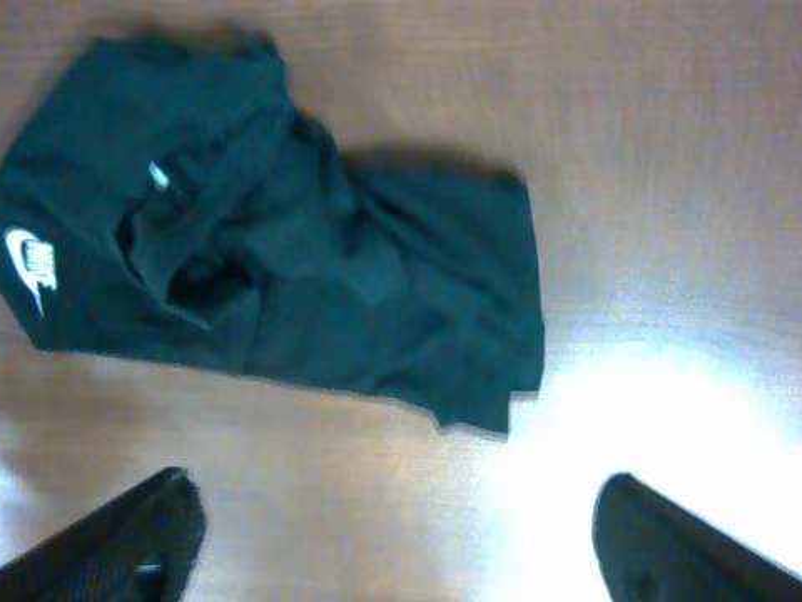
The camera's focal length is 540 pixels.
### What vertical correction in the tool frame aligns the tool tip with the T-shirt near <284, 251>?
down 3.1 cm

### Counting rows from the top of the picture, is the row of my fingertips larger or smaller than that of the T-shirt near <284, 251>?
larger

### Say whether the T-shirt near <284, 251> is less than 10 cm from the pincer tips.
no

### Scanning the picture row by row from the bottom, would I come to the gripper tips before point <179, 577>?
no

